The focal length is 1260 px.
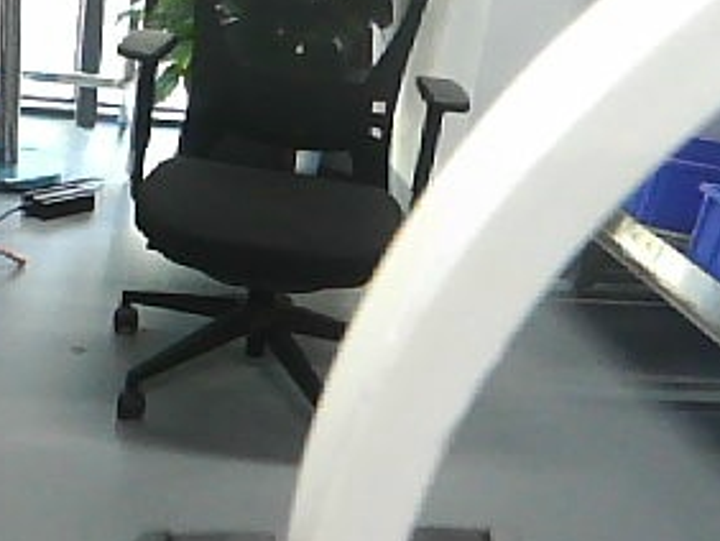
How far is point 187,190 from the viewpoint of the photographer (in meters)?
2.121

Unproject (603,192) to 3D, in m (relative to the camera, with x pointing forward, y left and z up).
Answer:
(0.082, -0.016, 0.005)

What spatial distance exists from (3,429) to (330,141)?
77.5cm

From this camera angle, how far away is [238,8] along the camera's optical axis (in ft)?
7.596

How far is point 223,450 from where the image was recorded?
2.188 metres

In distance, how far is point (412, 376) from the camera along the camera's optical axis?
8.1 cm

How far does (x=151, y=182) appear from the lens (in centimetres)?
214.0

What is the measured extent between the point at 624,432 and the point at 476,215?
2514 millimetres

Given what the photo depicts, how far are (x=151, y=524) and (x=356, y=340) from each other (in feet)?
6.376

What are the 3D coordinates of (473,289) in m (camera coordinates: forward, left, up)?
(0.081, -0.007, -0.001)

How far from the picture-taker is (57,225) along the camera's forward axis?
3.026 metres

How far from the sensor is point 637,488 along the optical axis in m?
2.340

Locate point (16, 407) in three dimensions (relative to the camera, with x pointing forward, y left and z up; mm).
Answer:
(2231, 614, -245)

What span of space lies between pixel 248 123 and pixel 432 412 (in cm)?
225.6

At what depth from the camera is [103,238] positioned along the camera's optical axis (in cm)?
300.2

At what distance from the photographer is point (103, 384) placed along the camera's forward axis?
234.0 cm
